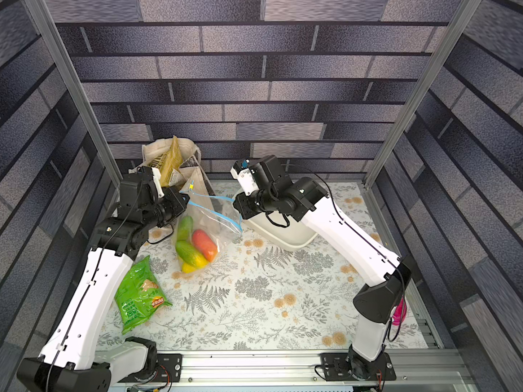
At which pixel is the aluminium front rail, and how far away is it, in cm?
(290, 386), 73.1 cm
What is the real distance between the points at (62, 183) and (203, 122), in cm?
54.8
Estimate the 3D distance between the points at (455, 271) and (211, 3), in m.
1.067
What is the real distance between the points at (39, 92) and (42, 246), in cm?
45.2
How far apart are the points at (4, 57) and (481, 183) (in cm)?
126.3
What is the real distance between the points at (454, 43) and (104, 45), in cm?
107.5
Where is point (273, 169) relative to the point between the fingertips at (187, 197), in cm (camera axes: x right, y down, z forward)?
21.1, -5.5, -16.3
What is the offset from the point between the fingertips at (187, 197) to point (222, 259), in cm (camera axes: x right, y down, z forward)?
8.7, 22.4, 26.2
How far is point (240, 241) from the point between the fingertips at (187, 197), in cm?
38.2
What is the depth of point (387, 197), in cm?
114.7
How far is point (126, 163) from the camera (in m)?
1.185
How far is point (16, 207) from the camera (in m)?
0.674
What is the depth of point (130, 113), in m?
1.006
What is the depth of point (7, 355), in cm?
65.6
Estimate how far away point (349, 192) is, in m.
1.198
